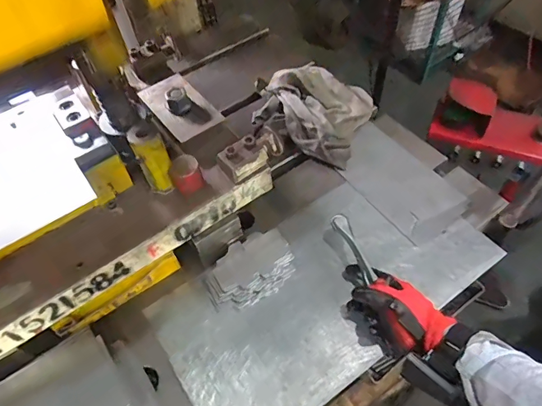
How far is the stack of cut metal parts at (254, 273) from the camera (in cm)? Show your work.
Edge pixels: (208, 293), (289, 249)
Real size ≈ 14.0 cm
Apparent size = √((289 − 208)² + (293 − 249)²) = 92 px
Focal length ≈ 420 px
Depth = focal length × real size ÷ apparent size = 420 × 14.0 ÷ 92 = 63.9 cm
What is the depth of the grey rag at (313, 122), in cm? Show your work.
Edge pixels: (260, 92), (352, 140)
Real size ≈ 20.3 cm
Apparent size = √((352 − 260)² + (140 − 92)²) = 104 px
Depth = focal length × real size ÷ apparent size = 420 × 20.3 ÷ 104 = 82.0 cm
